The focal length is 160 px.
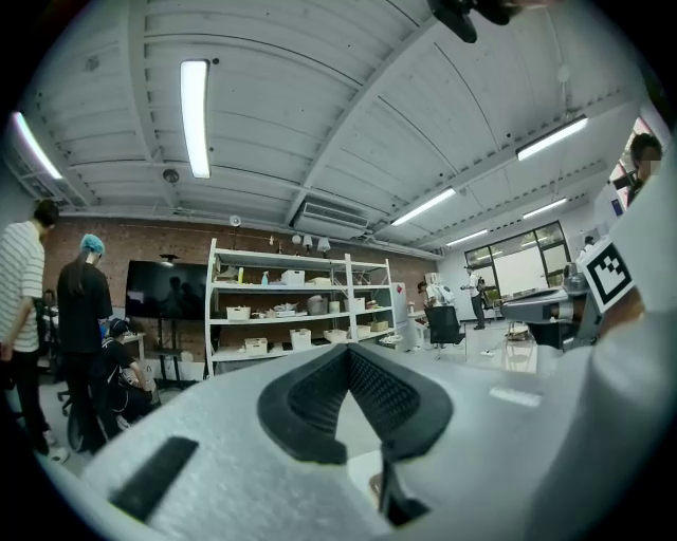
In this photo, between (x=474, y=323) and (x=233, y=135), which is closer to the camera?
(x=233, y=135)

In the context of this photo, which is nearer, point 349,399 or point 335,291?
point 349,399

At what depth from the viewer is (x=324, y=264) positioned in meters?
2.537

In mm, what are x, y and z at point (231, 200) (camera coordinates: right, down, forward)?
(-1782, -1057, 2133)

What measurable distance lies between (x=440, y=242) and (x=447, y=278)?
1.650 meters

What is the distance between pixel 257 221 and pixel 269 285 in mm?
1211

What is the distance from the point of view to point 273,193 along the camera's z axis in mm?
2194

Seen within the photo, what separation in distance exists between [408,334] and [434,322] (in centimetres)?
110.3

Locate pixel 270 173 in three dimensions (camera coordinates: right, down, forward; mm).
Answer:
(-955, -1219, 1818)

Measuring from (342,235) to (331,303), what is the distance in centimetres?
140.0

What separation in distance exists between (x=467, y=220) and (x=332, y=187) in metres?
3.433

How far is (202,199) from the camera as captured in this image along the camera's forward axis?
193.8cm

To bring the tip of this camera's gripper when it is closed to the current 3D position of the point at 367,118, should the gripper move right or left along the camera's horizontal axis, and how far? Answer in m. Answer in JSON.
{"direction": "right", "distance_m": 0.237}

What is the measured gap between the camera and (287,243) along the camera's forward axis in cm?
275.7

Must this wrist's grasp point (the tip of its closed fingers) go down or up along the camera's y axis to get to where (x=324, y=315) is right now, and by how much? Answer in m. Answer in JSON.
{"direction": "down", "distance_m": 0.633}

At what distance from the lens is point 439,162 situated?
1.788 metres

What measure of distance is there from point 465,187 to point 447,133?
131.1 cm

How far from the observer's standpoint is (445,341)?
6.584 feet

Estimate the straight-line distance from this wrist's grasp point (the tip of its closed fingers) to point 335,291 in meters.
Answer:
2.873

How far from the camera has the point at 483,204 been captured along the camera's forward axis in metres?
2.690

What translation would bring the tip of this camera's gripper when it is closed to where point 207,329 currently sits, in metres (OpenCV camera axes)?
(-1.472, 0.628, 1.250)

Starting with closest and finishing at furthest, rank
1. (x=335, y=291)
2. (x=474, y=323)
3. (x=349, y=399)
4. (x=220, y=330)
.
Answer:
(x=349, y=399) → (x=220, y=330) → (x=335, y=291) → (x=474, y=323)

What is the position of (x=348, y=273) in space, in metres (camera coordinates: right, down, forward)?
(0.087, 0.107, 2.560)

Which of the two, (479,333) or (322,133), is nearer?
(322,133)

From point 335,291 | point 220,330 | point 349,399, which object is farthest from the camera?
point 335,291

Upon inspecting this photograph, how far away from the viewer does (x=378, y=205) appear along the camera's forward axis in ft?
9.136

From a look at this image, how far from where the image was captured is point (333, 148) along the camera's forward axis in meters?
1.426
